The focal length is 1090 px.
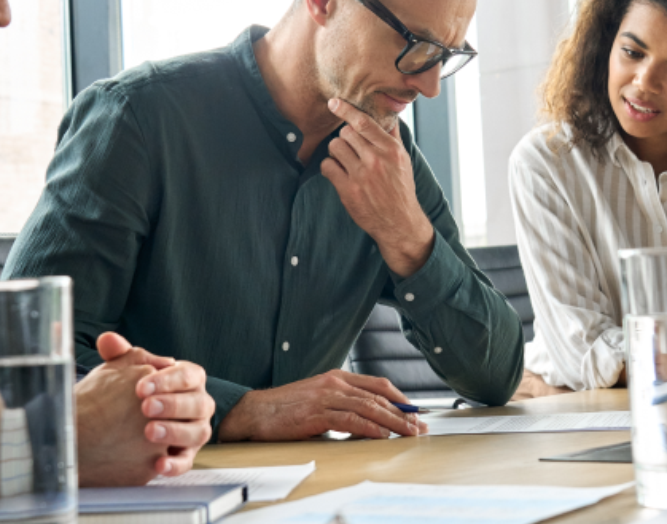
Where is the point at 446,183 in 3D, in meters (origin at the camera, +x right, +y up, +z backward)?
(0.43, 0.30, -4.15)

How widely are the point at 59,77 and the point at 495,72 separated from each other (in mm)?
1906

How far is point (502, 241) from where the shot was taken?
434cm

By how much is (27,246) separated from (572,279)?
4.14 feet

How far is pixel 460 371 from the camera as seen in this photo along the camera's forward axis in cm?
172

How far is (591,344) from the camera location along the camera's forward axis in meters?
2.18

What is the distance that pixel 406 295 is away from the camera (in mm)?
1712

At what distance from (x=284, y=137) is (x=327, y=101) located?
0.35 feet

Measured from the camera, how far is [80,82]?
9.87 feet

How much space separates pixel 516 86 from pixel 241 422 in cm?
330

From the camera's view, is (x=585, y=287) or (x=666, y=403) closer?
(x=666, y=403)

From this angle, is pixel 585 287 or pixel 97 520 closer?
pixel 97 520

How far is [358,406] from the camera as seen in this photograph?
135 centimetres

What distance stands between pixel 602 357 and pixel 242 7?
1939 mm

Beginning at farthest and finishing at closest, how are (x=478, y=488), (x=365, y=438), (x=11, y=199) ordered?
(x=11, y=199) → (x=365, y=438) → (x=478, y=488)

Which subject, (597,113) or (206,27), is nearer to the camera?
(597,113)

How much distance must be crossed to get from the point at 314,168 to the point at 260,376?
1.18ft

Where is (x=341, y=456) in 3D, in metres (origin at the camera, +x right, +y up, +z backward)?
(0.01, -0.21, -1.18)

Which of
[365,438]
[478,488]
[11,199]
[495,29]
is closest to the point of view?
[478,488]

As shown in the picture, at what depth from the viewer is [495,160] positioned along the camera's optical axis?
432cm

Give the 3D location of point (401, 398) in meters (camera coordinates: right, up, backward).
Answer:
(0.09, -0.17, -1.38)

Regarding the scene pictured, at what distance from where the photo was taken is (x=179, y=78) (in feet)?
5.86

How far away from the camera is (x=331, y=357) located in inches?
74.5
